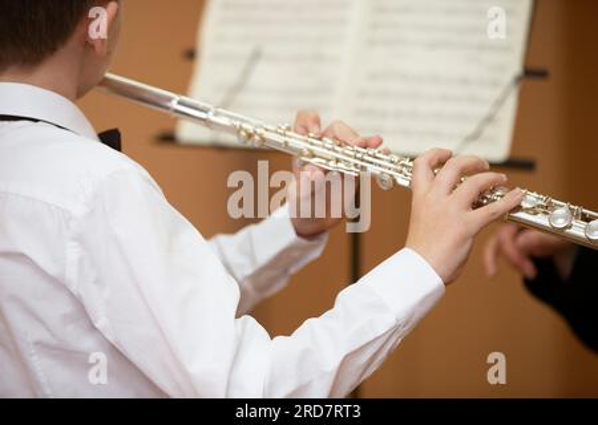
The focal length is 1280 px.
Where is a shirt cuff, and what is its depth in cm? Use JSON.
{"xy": [405, 286], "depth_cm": 135.4}
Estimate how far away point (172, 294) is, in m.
1.308
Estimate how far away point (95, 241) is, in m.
1.319
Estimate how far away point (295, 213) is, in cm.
176.8
